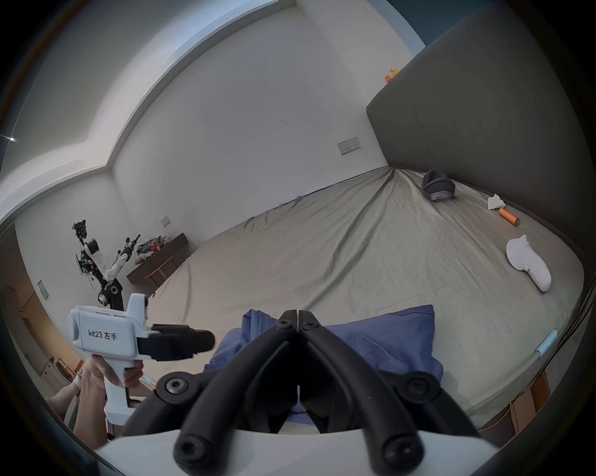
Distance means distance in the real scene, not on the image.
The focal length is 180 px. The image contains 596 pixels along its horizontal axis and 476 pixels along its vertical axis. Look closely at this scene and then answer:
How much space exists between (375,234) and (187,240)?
82.90 inches

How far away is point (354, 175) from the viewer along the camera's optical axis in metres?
1.346

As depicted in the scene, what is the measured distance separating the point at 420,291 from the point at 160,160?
7.684ft

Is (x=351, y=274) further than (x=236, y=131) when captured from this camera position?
No

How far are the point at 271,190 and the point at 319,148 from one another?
54.0 centimetres

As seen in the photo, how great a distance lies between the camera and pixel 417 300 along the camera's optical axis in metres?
0.239

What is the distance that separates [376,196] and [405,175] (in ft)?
0.919

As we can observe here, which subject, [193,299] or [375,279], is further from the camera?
[193,299]

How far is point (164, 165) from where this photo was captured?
4.862ft

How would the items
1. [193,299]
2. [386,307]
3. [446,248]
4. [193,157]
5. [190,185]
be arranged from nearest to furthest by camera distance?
[386,307]
[446,248]
[193,299]
[193,157]
[190,185]

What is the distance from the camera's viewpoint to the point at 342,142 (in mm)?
1241

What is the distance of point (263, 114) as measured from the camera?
3.958ft

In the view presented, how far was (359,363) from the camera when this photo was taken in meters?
0.054

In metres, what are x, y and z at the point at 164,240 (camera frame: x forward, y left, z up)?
(1.741, 1.616, -0.020)

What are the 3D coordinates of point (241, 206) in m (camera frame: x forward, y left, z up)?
(1.599, 0.532, 0.300)

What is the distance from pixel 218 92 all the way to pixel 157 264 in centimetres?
175.8

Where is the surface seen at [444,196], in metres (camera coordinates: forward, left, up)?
(0.415, -0.457, 0.131)

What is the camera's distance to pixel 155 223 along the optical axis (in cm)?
184.7

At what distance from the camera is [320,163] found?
1.341 meters

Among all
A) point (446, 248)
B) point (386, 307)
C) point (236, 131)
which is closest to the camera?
point (386, 307)

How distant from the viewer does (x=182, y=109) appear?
3.932ft

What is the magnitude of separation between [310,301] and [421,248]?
27.5 cm

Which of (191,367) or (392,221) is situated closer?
(191,367)
